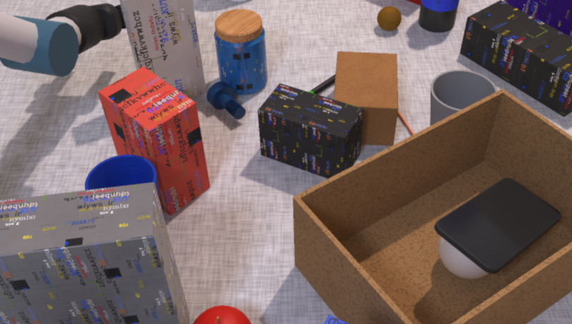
distance from camera to the ball @ (x=389, y=18)?
[1] 47.8 cm
[2] 101.2 cm
[2]
More than 40 cm between the camera and the box @ (x=159, y=133)?
[1] No
[2] Yes
[2]
From the camera, how far is the phone @ (x=497, y=224)?
[1] 34.0 cm
[2] 66.3 cm
[2]
So how far away from us is the spot at pixel (x=471, y=23) in this picture?
[1] 186.3 cm
[2] 94.4 cm
[2]
From the camera's point of view, is the spot at pixel (x=207, y=42) more than 50 cm away?
[1] Yes
[2] No
[1]
Quick one: depth of the jar @ (x=241, y=50)?
[1] 525.0 cm
[2] 288.4 cm
[3] 158.4 cm
[4] 87.0 cm
[4]
